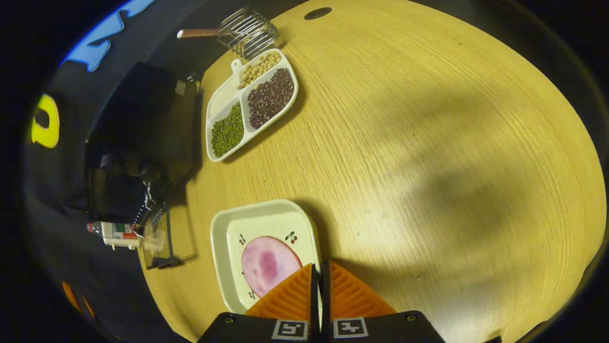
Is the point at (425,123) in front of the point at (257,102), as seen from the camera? yes
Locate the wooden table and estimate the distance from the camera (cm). (427,142), 12 cm
